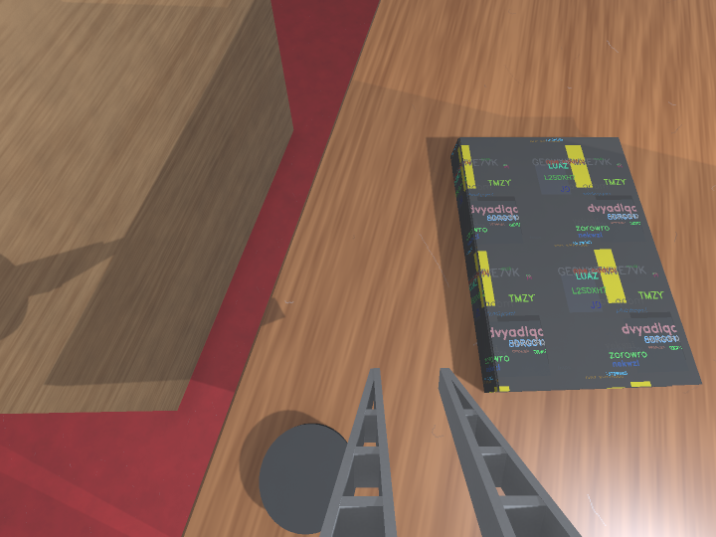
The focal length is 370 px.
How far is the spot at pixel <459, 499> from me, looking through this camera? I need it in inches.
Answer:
The camera is 8.6 in from the spot at pixel <459, 499>.
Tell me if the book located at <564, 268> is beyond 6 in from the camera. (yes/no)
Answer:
Yes.
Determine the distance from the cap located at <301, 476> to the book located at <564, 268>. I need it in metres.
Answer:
About 0.209 m, straight-line.
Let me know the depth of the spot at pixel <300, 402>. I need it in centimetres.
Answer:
It's 23.5 cm away.
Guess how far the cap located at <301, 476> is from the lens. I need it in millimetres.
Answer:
207 mm.
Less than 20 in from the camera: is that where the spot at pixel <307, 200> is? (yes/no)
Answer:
Yes.
